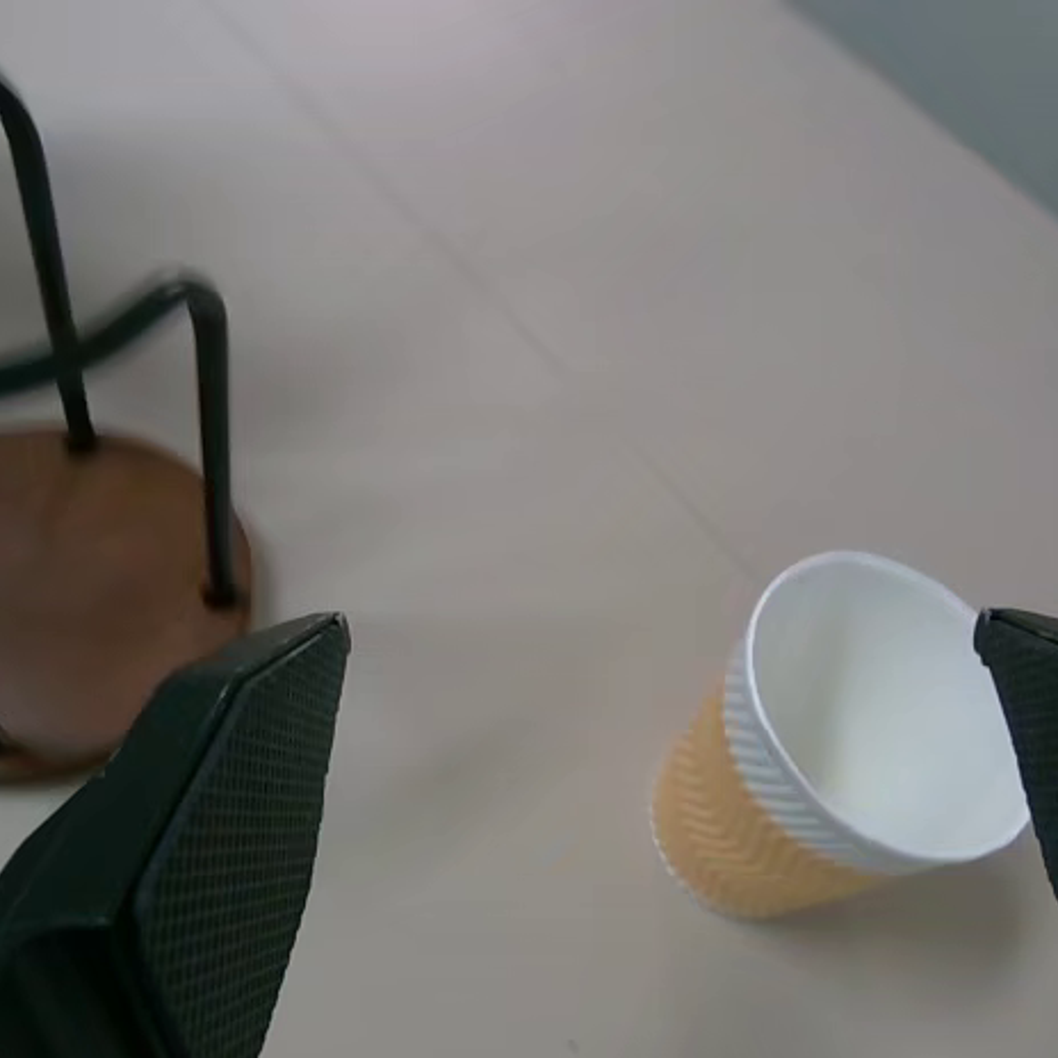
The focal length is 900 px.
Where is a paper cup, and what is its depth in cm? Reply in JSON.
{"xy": [844, 764], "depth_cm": 22.4}
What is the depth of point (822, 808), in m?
0.186
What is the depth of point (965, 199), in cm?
56.8
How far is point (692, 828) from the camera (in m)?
0.235
